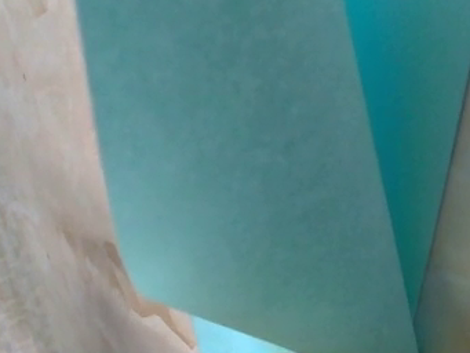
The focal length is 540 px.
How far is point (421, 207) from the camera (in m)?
0.07
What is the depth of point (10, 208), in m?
0.24
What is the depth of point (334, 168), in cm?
6.8
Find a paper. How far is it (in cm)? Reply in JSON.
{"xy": [246, 192], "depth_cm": 6.9}
